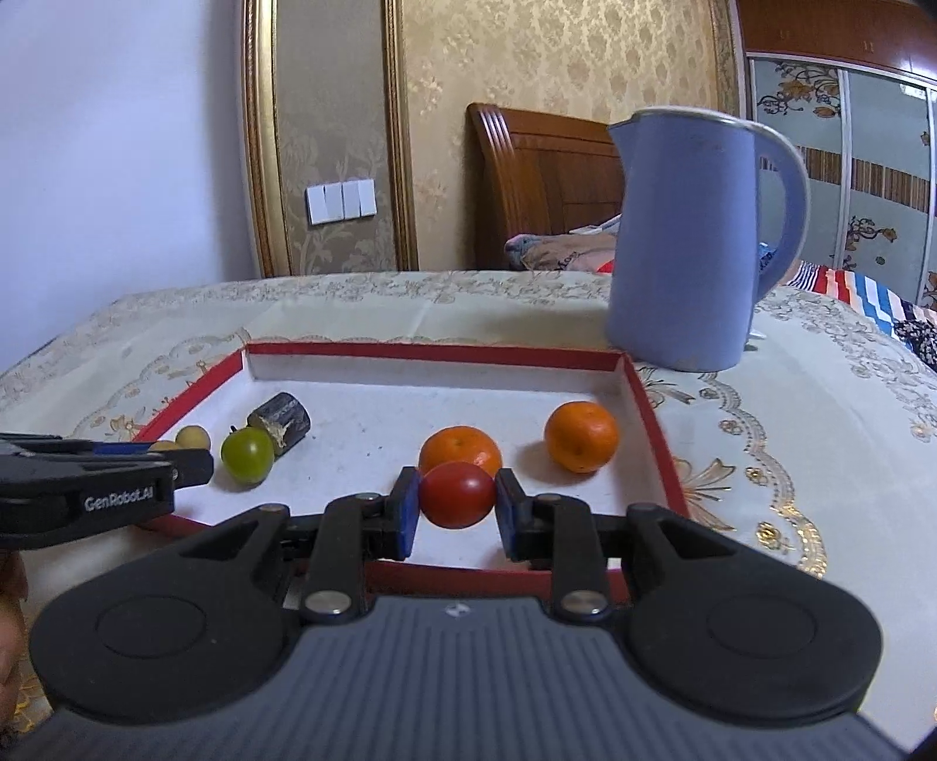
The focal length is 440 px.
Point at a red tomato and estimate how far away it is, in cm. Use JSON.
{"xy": [457, 492], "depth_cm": 13.1}
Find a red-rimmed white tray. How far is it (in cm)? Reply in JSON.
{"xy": [375, 400], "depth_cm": 32.8}
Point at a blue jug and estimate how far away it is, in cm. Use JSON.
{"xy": [688, 284], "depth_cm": 33.4}
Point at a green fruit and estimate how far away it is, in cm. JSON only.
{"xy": [249, 448], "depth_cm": 23.7}
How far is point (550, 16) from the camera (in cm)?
115.5
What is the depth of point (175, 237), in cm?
84.4
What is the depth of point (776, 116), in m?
2.264
